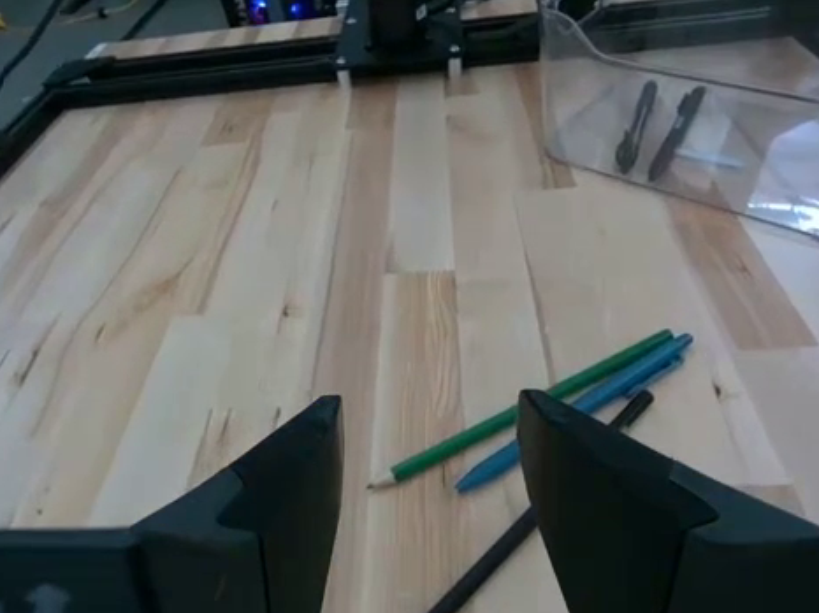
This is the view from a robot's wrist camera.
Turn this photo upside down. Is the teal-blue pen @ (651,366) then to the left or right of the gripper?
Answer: left
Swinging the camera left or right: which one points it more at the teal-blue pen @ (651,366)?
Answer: right
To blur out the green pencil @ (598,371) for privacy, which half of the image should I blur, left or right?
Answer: right
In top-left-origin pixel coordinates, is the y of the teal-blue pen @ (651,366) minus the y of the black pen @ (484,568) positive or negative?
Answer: negative
